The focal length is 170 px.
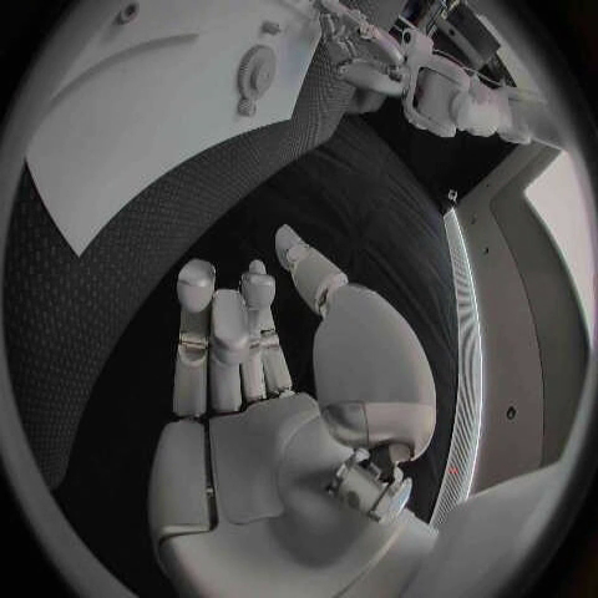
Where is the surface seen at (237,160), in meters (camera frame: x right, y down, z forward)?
(-0.098, -0.194, 0.245)

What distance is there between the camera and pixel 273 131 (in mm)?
274

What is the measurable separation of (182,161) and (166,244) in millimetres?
109

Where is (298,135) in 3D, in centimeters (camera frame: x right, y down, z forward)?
(1.2, -35.8, 37.6)

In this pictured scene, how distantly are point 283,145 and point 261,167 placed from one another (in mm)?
81

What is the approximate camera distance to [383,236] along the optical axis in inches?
44.93

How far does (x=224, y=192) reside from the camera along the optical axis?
27.6cm

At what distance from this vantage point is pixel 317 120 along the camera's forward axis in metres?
0.395

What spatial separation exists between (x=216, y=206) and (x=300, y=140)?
0.315 meters

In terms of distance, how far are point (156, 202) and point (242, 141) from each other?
15.7 centimetres

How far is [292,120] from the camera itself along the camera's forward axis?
29.7cm

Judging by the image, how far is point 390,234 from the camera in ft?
3.770

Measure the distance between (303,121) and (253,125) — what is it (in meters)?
0.210

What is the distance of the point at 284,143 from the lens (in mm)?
350

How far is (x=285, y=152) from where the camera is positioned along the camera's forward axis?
38.9cm

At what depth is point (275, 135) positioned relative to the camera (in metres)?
0.292

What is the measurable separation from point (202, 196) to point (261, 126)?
5.51 inches

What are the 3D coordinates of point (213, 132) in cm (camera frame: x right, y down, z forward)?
(-10.2, -17.0, 16.0)
